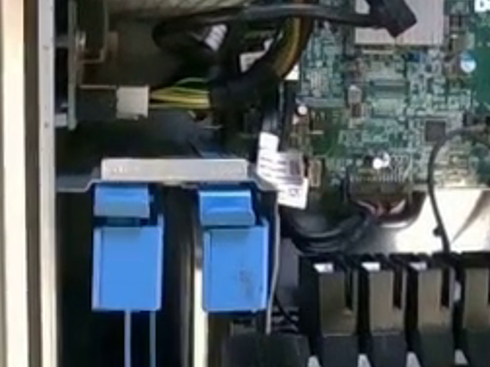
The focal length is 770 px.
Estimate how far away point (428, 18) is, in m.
0.368
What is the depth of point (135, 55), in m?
0.367
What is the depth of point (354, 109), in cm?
38.1
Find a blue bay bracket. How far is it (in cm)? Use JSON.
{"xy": [234, 232], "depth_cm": 23.8}
